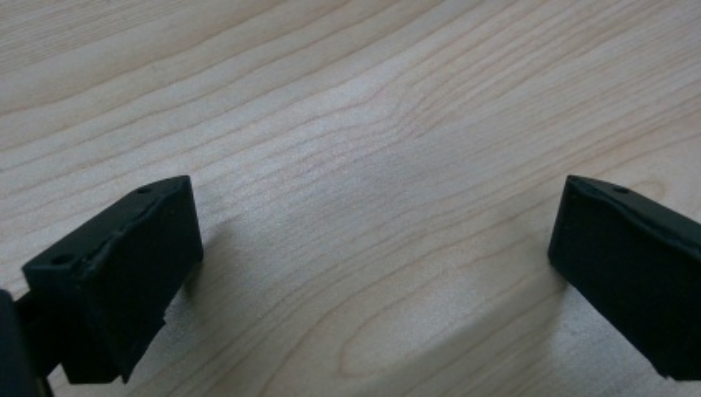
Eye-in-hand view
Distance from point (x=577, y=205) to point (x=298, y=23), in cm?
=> Approximately 10.5 cm.
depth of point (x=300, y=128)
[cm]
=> Maybe 11.2 cm.
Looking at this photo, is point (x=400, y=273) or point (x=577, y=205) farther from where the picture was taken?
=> Point (x=400, y=273) is more distant.
